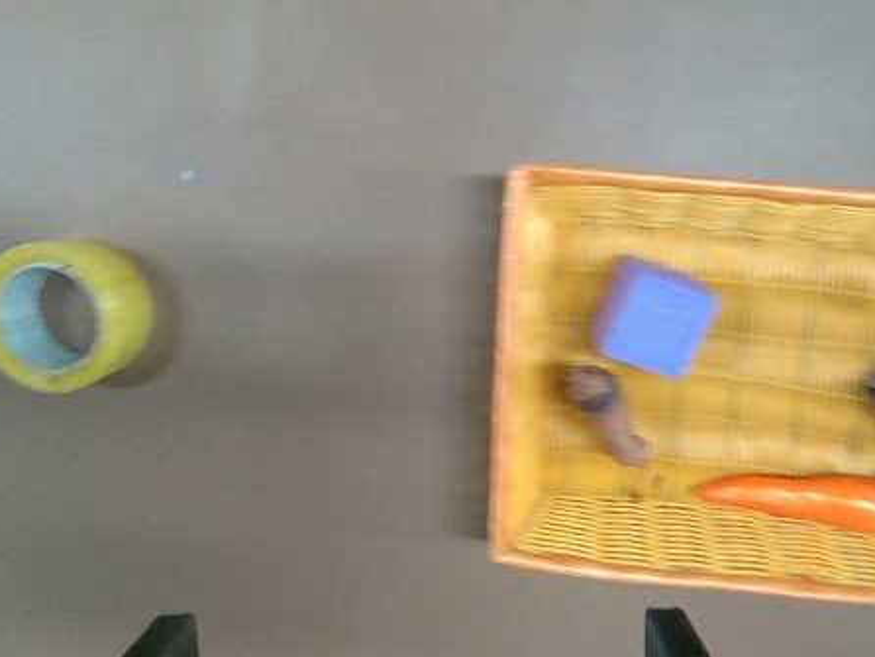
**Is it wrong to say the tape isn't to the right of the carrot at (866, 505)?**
no

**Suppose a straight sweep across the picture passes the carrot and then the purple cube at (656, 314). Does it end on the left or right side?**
left

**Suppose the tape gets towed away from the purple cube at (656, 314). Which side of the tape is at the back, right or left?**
right

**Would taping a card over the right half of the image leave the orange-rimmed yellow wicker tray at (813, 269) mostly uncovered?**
no

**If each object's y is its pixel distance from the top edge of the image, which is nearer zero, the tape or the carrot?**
the tape

